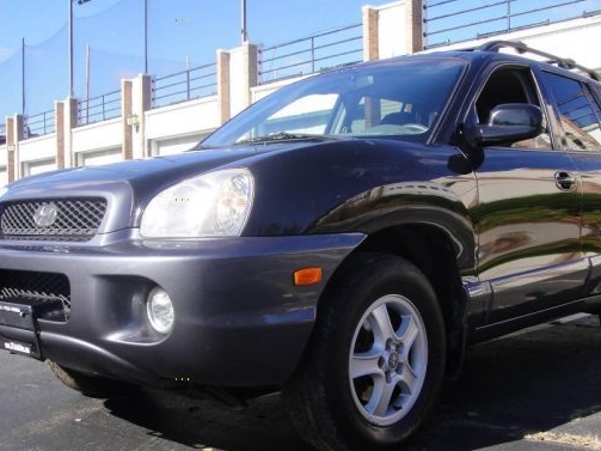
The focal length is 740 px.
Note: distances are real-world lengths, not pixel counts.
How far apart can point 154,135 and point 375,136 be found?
94.2 feet

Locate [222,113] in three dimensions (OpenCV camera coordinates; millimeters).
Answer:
(-2824, -4087, 27237)

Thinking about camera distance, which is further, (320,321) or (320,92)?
(320,92)

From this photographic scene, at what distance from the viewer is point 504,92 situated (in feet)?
13.0

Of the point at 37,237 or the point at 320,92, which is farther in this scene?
the point at 320,92

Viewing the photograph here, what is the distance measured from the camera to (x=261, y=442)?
319 centimetres

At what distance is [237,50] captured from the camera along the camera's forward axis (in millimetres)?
27256

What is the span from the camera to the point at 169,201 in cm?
269

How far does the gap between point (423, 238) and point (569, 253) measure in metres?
1.13

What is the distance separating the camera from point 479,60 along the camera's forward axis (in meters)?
3.75

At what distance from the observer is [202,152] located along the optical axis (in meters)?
3.29

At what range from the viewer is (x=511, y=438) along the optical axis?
3.17m

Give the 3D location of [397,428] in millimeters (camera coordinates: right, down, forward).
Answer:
(387, 811, 2934)

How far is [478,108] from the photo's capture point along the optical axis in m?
3.74

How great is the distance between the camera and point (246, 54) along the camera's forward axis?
87.4 feet

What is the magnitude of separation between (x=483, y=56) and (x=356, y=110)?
0.70m

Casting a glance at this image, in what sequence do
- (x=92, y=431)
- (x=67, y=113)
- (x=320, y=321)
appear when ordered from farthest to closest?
(x=67, y=113), (x=92, y=431), (x=320, y=321)

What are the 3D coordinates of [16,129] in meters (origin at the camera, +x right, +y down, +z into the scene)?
(-16.21, -5.44, 42.93)

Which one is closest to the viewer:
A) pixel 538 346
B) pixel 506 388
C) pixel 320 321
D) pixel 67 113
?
pixel 320 321

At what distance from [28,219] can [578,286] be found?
9.35ft

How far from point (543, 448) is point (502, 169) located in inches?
50.7

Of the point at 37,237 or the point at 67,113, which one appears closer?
the point at 37,237

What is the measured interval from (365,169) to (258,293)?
70 centimetres
